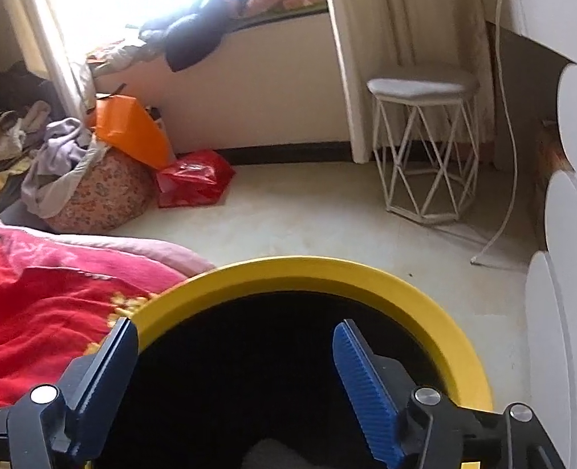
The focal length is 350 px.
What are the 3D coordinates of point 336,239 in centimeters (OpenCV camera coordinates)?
(15.6, 1.7, 113.7)

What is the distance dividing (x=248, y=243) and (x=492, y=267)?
0.811 metres

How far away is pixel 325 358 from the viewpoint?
0.954 feet

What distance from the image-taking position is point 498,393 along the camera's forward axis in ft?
1.977

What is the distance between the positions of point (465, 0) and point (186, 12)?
1.142 metres

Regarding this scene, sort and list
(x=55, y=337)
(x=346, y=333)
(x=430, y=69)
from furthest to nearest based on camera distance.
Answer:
(x=430, y=69), (x=55, y=337), (x=346, y=333)

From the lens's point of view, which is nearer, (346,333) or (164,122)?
(346,333)

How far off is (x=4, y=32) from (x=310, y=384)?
2856 millimetres

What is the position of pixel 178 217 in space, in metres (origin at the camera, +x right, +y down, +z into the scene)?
(-0.477, -0.074, 1.466)

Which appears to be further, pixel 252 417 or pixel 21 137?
pixel 21 137

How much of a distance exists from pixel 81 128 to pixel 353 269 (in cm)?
165.2

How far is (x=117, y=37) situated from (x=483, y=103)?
1958 millimetres

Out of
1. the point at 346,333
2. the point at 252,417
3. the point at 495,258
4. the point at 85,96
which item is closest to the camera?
the point at 346,333

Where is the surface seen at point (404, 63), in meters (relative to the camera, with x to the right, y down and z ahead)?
(0.430, -0.599, 1.089)

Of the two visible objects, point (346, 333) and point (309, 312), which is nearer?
point (346, 333)

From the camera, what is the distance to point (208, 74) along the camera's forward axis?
1444 millimetres

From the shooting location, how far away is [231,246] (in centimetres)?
122.6

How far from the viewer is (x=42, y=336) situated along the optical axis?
27.0 centimetres

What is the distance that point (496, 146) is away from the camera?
1161 millimetres

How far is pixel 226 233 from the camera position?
1299 millimetres

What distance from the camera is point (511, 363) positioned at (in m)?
0.649

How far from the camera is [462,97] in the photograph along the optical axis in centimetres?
82.1

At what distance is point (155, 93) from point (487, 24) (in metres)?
1.528
